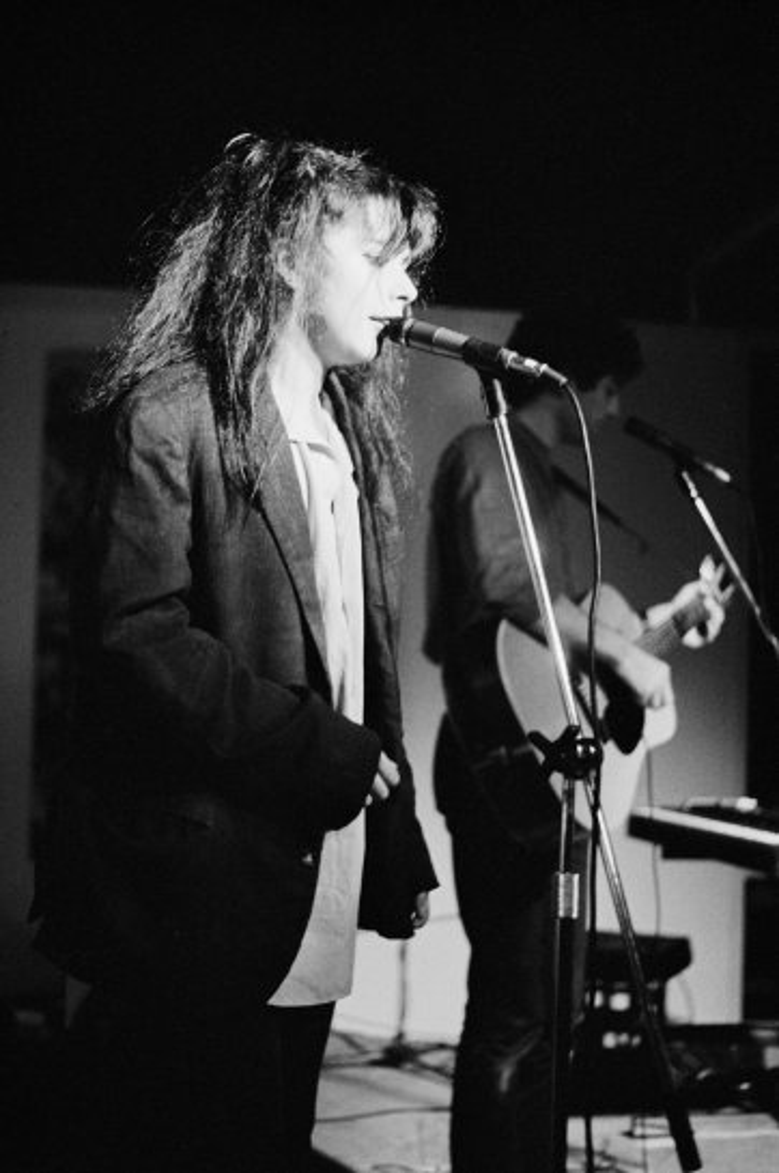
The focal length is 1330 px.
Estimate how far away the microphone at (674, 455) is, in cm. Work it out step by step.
Opposite edges: (624, 421), (732, 487)
Actual size parallel to the image plane ≈ 29.6 cm
Size in the image = √((732 - 624)² + (487 - 421)²) = 127 px
Distance = focal length · actual size / size in the image = 1330 · 29.6 / 127 = 310.0 cm
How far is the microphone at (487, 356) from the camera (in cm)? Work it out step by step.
Opposite edges: (387, 324), (565, 385)
Actual size parallel to the image plane ≈ 27.4 cm
Size in the image = √((565 - 387)² + (385 - 324)²) = 188 px
Distance = focal length · actual size / size in the image = 1330 · 27.4 / 188 = 193.8 cm
